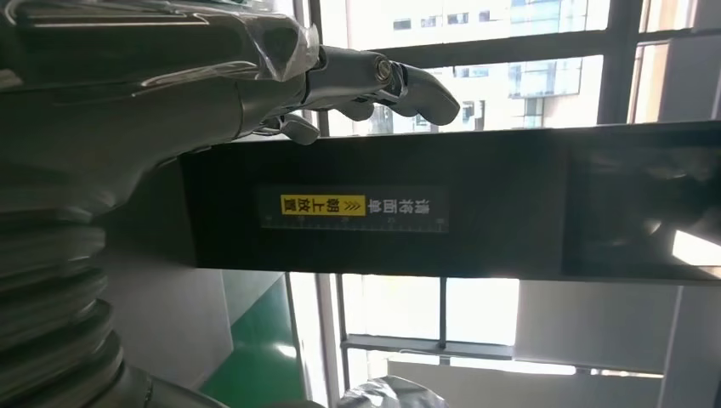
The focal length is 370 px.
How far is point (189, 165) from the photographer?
34.3cm

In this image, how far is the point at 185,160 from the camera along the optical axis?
0.343 m
